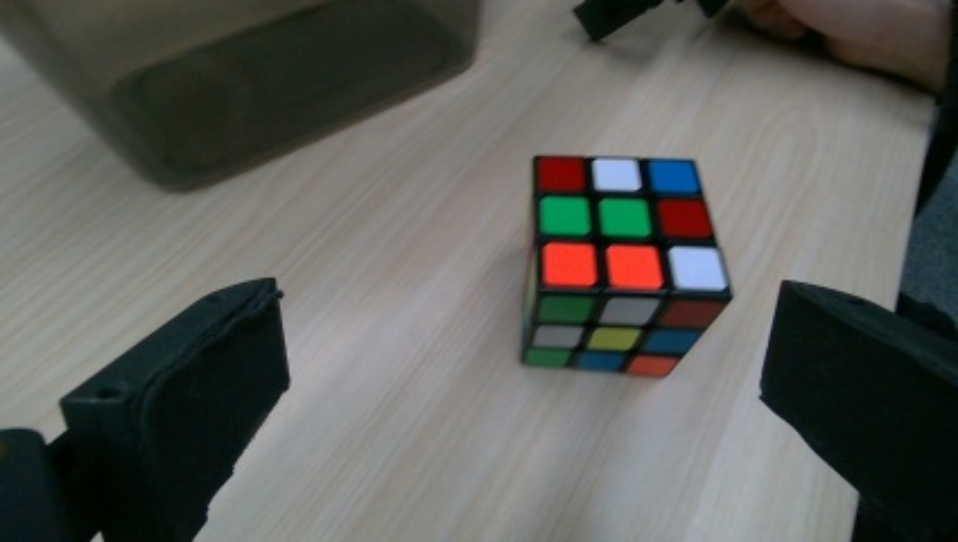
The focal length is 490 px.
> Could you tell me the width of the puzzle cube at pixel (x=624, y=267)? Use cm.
5.7
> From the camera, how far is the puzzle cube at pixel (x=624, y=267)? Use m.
0.143
